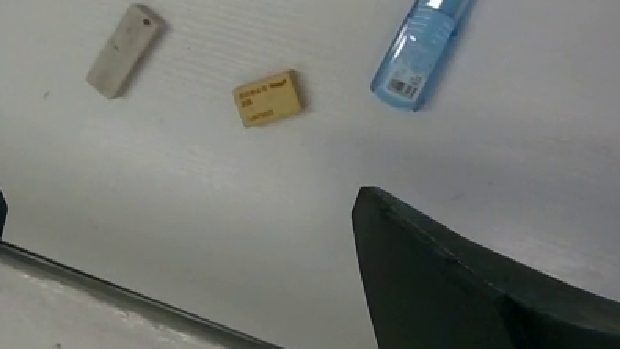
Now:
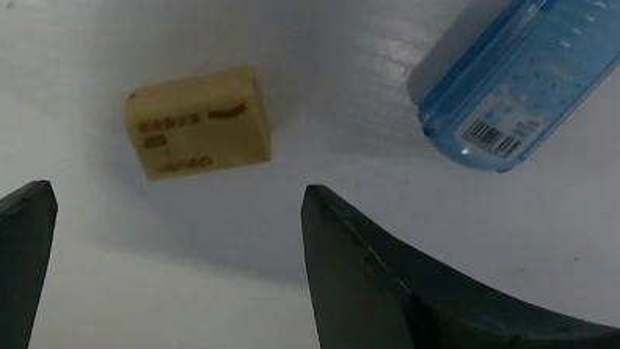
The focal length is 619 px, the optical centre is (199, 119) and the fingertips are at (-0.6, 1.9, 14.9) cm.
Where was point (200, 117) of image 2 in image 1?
[266, 88]
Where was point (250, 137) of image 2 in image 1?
[291, 97]
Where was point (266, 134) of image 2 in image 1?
[298, 95]
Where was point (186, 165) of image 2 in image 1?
[261, 116]
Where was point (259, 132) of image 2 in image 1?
[295, 94]
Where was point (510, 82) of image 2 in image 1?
[401, 57]
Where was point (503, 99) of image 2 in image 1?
[400, 65]
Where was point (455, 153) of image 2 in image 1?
[387, 99]
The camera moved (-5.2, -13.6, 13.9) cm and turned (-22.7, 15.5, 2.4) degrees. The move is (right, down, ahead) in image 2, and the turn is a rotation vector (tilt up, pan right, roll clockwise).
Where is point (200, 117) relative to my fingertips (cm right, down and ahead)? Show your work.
Same point in image 1: (266, 88)
Lens distortion: small
With the camera's turn undone = (266, 88) rotated by (22.7, -15.5, -2.4) degrees = (86, -180)
Parallax in y = -180 − 117 = -297 px
Pixels from centre = -180 − 119 = -299 px
Depth = (focal length × move down − pixels from centre × move ahead) ÷ parallax = (619 × (-13.6) − (-299) × 13.9) ÷ (-297) = (-8418.4 − (-4156.1)) ÷ (-297) = -4262.3 ÷ (-297) = 14.4 cm
Right of the camera = (x − centre x) × depth ÷ focal length = (200 − 199) × 14.4 ÷ 619 = 0.0 cm
Down from the camera = (y − centre y) × depth ÷ focal length = (117 − 119) × 14.4 ÷ 619 = 0.0 cm
Offset = (right, down, depth) − fingertips = (0.0, 0.0, 14.4) − (-0.6, 1.9, 14.9) = (0.6, -1.9, -0.5) cm
Would the fingertips close on that exact spot? maybe
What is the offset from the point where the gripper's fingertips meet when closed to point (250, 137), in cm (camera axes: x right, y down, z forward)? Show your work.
Same point in image 1: (291, 97)
Lens distortion: small
With the camera's turn undone = (291, 97) rotated by (22.7, -15.5, -2.4) degrees = (114, -168)
Parallax in y = -168 − 137 = -305 px
Pixels from centre = -168 − 119 = -287 px
Depth = (focal length × move down − pixels from centre × move ahead) ÷ parallax = (619 × (-13.6) − (-287) × 13.9) ÷ (-305) = (-8418.4 − (-3989.3)) ÷ (-305) = -4429.1 ÷ (-305) = 14.5 cm
Right of the camera = (x − centre x) × depth ÷ focal length = (250 − 199) × 14.5 ÷ 619 = 1.2 cm
Down from the camera = (y − centre y) × depth ÷ focal length = (137 − 119) × 14.5 ÷ 619 = 0.4 cm
Offset = (right, down, depth) − fingertips = (1.2, 0.4, 14.5) − (-0.6, 1.9, 14.9) = (1.8, -1.5, -0.4) cm
Would the fingertips close on that exact spot? maybe
